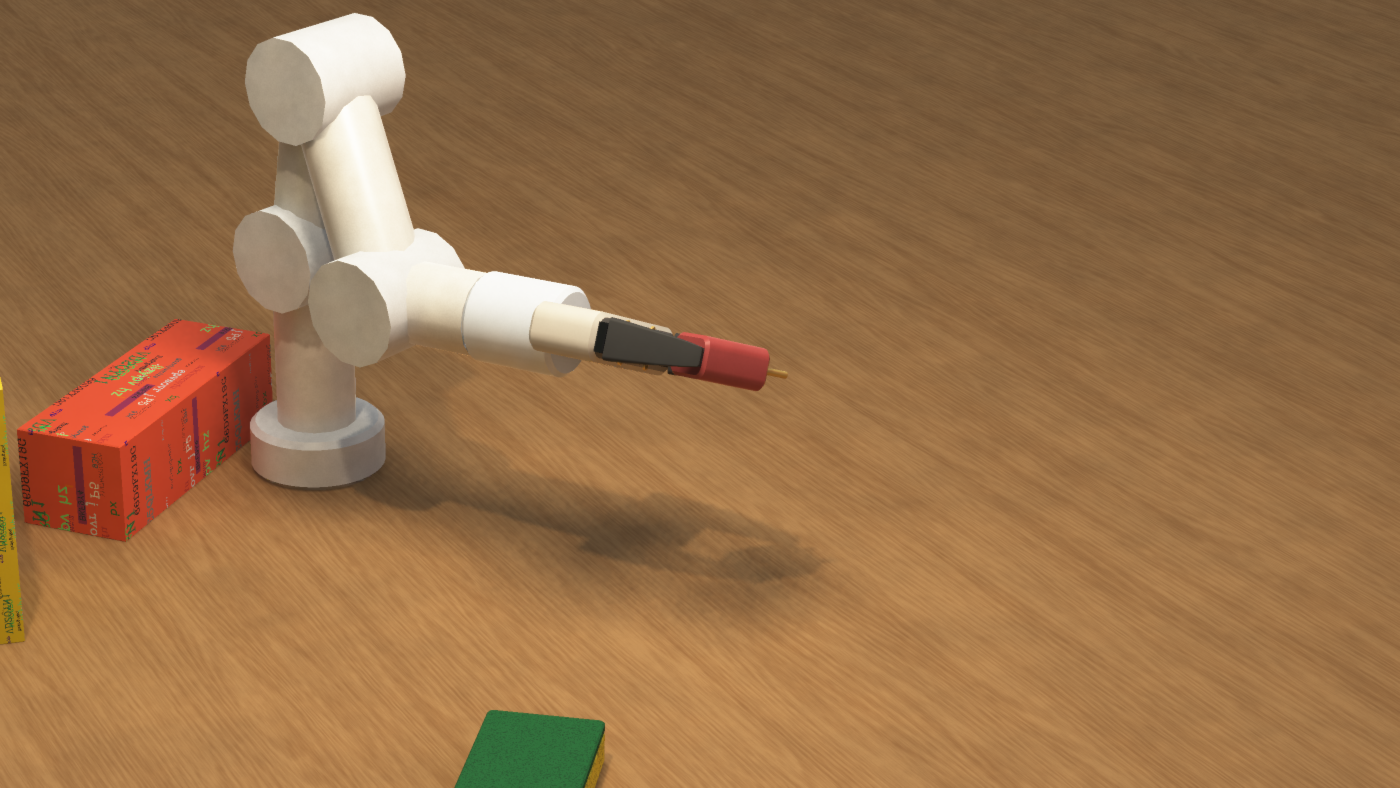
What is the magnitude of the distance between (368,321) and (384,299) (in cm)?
2.2

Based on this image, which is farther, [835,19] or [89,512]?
[835,19]

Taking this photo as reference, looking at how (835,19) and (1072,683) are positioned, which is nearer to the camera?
(1072,683)

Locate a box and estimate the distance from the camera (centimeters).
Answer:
(143,429), 169.6 centimeters

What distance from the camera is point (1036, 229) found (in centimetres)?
227.5

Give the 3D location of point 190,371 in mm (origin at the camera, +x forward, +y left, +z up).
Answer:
(1781, 341, 15)

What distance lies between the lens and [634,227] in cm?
225.5

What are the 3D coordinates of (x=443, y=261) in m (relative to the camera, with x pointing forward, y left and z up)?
(1.668, 0.161, 0.083)

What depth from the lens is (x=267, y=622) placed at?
5.264ft

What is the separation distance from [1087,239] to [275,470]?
801mm

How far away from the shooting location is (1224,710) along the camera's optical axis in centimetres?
153.6

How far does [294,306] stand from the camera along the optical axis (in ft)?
5.64

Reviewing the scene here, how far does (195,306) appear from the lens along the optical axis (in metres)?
2.07

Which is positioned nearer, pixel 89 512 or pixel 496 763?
pixel 496 763

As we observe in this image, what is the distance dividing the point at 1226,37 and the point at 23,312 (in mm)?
1379

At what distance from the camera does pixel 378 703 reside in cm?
152.0

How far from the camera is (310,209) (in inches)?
67.17

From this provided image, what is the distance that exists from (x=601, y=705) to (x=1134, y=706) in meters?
0.31
